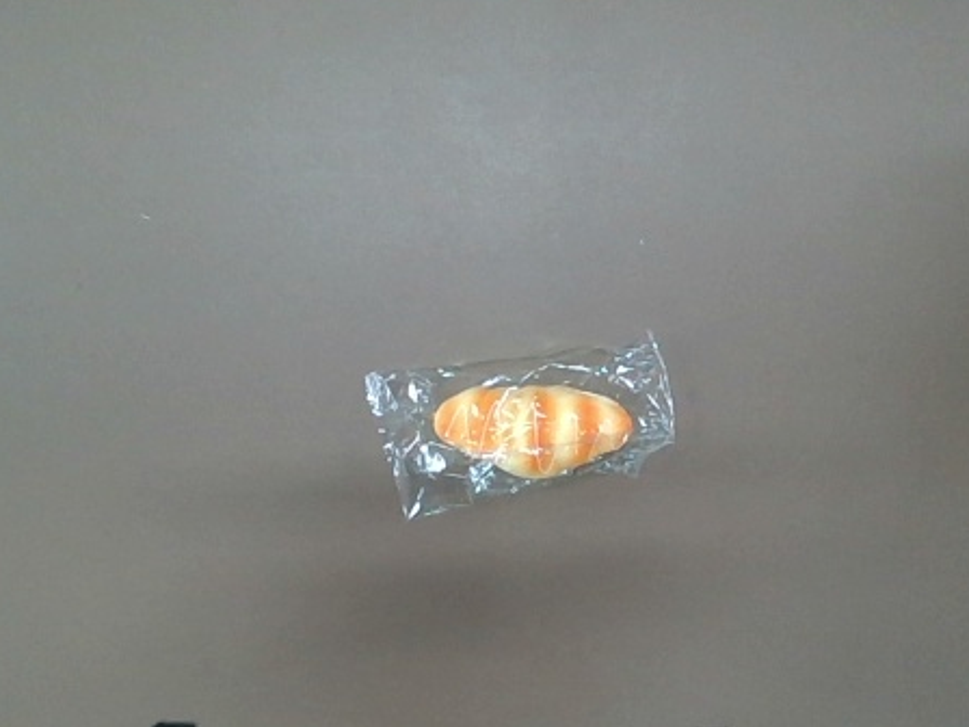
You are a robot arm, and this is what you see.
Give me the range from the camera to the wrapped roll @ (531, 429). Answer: Approximately 53.6cm.
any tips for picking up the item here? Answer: Grip across the solid middle rather than the loose, crinkly ends of the bag.
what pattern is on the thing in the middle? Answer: orange and cream stripes
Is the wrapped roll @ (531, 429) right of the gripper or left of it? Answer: Right.
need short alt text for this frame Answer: Bread-like item in clear wrapper
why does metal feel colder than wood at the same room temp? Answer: Metal conducts heat away from your skin faster than wood does.
